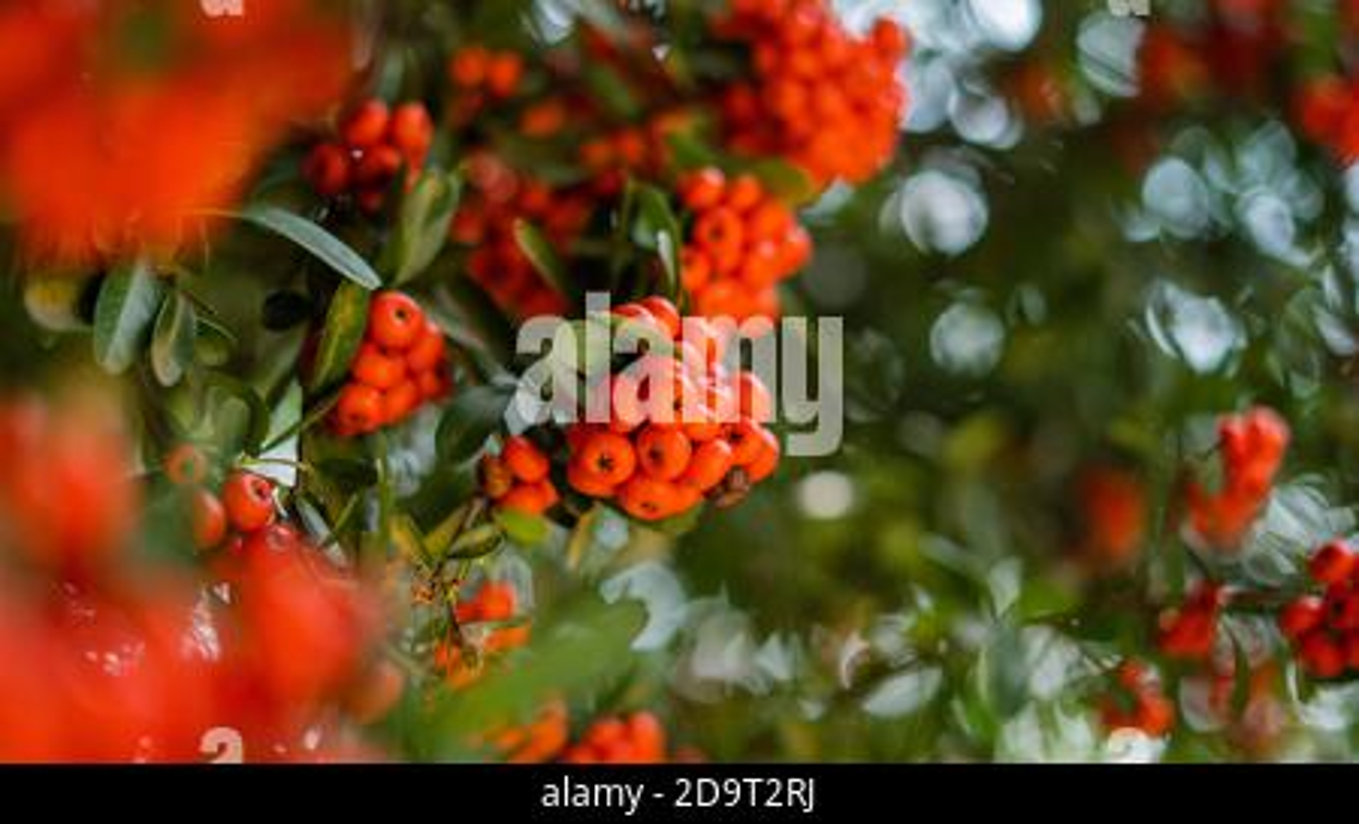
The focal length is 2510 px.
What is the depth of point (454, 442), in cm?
33.9
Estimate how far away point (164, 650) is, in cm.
25.8
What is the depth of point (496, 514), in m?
0.34
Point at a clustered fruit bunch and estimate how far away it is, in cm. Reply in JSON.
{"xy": [674, 424], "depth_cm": 31.6}
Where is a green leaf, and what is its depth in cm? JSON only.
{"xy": [312, 242], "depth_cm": 30.7}
